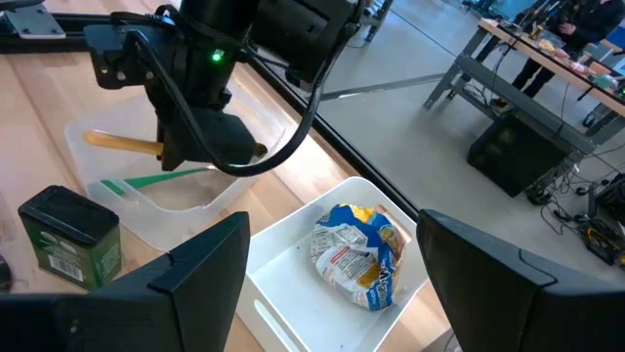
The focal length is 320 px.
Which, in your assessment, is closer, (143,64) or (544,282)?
(544,282)

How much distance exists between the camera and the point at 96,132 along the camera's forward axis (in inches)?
11.41

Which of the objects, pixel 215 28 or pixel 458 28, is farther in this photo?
pixel 458 28

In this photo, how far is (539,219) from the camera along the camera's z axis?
2.37 meters

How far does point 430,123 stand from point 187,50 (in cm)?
279.4

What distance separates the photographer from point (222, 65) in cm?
26.7

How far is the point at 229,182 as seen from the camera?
41.0 centimetres

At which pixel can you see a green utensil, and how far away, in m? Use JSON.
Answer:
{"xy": [160, 179], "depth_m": 0.372}

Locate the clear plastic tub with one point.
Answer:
(146,200)

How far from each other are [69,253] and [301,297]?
0.21 meters

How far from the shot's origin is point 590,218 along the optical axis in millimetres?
2489

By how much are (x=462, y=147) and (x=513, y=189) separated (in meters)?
0.52

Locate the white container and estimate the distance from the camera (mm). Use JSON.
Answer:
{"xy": [301, 295], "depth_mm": 337}

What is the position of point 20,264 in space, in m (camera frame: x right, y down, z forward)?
(-0.244, 0.075, 0.264)

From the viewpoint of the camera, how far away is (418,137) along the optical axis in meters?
2.54

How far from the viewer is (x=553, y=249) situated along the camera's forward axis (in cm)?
217.2

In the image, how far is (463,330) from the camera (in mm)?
82

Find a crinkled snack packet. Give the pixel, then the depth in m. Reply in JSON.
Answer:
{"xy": [353, 252], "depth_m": 0.312}

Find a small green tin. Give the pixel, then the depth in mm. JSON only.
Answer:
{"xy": [70, 230], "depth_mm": 219}

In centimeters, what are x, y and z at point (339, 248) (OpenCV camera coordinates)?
(2.8, 7.3, 31.5)

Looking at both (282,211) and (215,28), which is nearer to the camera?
(215,28)

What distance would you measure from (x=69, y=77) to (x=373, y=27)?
12.105 feet
